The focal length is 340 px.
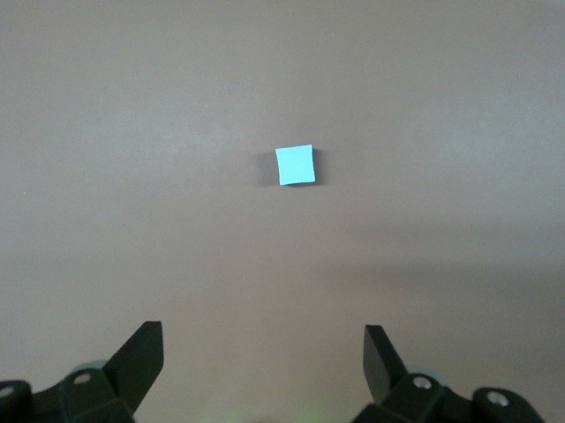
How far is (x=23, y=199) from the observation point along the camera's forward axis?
25.53 inches

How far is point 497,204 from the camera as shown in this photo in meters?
0.621

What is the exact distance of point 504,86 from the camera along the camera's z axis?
60.1 cm

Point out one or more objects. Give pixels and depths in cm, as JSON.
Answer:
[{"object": "table", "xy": [459, 131], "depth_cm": 61.1}]

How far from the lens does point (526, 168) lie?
2.012 feet

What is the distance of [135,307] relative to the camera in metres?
0.663

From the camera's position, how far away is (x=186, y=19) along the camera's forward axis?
23.86 inches

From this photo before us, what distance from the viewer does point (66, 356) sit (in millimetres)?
678

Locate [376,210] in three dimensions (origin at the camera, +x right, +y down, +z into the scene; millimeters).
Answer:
(168, -9, 629)

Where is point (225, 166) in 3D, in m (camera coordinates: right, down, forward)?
(-0.110, -0.089, 0.631)

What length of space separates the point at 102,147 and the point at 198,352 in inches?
17.05

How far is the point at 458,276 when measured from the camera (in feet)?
2.086

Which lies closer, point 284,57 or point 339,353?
point 284,57

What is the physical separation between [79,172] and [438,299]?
0.717 m

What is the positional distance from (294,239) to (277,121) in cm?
21.9

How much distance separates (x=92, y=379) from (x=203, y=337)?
0.598m

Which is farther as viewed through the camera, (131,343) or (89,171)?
(89,171)

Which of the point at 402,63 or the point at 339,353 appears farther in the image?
the point at 339,353
